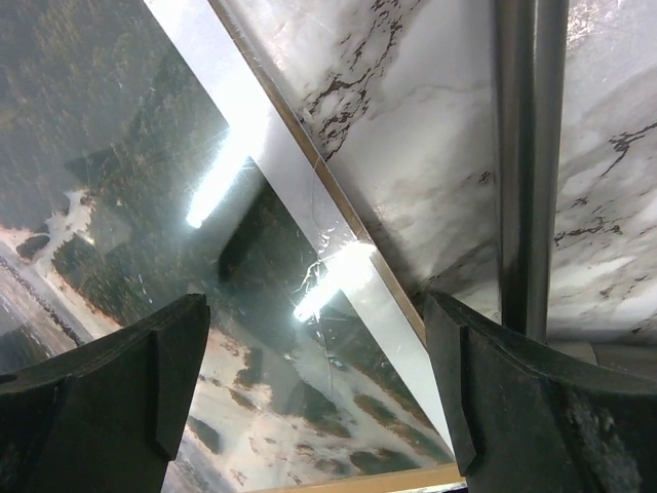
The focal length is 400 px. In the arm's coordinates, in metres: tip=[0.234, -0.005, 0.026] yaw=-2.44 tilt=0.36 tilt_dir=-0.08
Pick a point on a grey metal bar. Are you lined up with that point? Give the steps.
Grey metal bar: pixel (528, 26)
Going straight down, the gripper lands at: (321, 286)
Error right in the picture ≈ 0.051 m
Error up in the picture ≈ 0.092 m
Picture right, in the arm's axes = (cos(yaw), sin(yaw)) = (cos(-2.44), sin(-2.44)) = (-0.764, -0.645)
Picture up, in the arm's axes = (-sin(yaw), cos(yaw)) = (0.645, -0.764)
Move = error right × picture right + error up × picture up = 0.051 × (-0.764, -0.645) + 0.092 × (0.645, -0.764) = (0.020, -0.103) m
Target = tip + move = (0.234, -0.005) + (0.020, -0.103) = (0.254, -0.108) m
Length of the move = √(0.020² + (-0.103)²) = 0.105 m
Lined up (within 0.02 m)? 0.105 ≥ 0.02, so no
